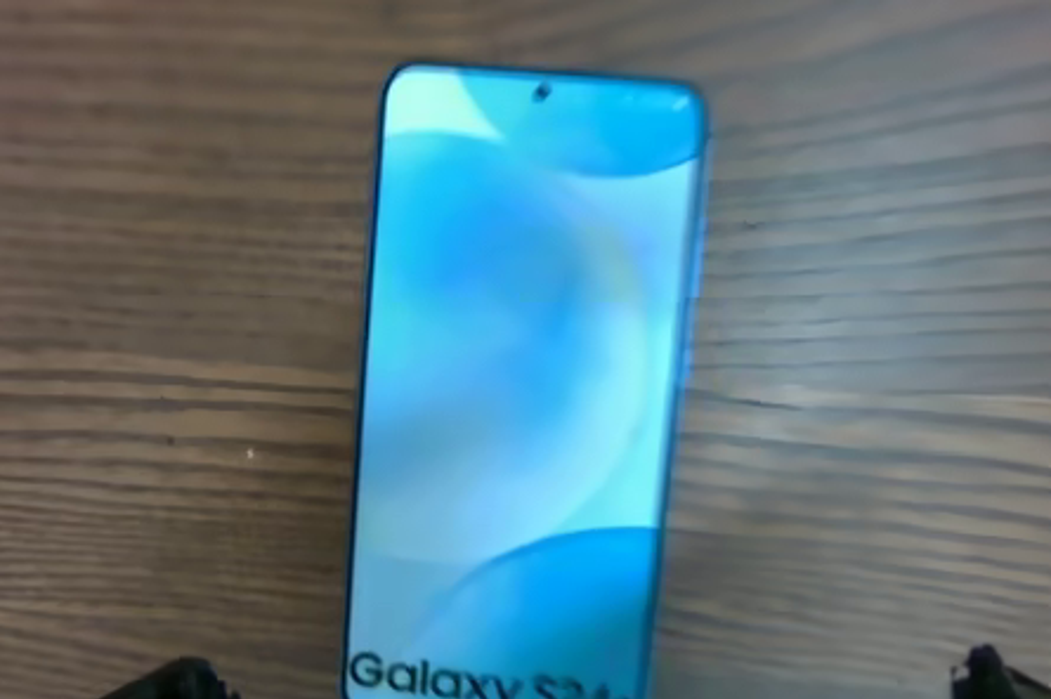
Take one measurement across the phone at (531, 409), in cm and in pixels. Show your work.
True size ≈ 7.4 cm
Edge pixels: (363, 397), (676, 420)
Size in pixels = √((676 - 363)² + (420 - 397)²) = 314 px
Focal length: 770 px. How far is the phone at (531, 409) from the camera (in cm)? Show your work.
Distance from the camera = focal length × true size / size in pixels = 770 × 7.4 / 314 = 18.1 cm
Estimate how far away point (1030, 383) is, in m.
0.18
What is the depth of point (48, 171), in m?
0.19
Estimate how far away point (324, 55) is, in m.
0.18
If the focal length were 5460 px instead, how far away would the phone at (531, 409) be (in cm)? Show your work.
Distance from the camera = focal length × true size / size in pixels = 5460 × 7.4 / 314 = 128.7 cm
